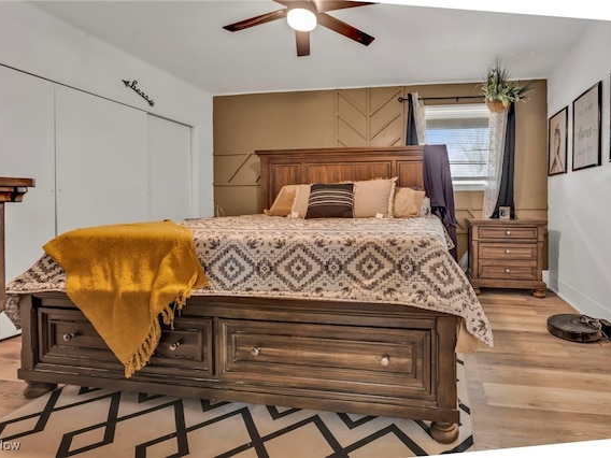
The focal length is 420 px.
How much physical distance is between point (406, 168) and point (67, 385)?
3.50 m

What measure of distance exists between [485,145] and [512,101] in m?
0.61

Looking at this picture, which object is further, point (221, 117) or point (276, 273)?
point (221, 117)

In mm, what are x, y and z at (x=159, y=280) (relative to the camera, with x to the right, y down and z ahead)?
(-631, 221, 1799)

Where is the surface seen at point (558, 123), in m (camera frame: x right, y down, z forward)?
(2.43, -1.02, 4.00)

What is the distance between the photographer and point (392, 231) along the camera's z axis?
6.85 feet

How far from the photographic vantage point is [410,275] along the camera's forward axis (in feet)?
5.58

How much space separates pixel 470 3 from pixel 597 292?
2376 millimetres

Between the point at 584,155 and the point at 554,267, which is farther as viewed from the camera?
the point at 554,267

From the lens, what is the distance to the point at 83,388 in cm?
211

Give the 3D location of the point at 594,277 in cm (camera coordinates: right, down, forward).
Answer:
(217, 37, 314)

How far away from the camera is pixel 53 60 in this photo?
10.4 ft

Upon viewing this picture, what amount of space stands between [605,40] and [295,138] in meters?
3.05

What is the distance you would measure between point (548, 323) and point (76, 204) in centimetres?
371

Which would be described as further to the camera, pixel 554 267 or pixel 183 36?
pixel 554 267

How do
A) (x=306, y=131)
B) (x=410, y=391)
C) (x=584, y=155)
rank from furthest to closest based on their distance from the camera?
(x=306, y=131)
(x=584, y=155)
(x=410, y=391)

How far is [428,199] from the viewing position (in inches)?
164

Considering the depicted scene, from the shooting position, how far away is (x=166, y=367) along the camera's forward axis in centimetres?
190

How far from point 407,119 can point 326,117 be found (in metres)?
0.92

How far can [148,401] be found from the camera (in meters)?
1.96

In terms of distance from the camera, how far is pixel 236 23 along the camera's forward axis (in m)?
2.95

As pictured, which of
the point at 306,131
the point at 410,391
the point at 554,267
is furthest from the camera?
the point at 306,131

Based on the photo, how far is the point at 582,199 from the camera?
11.1 feet
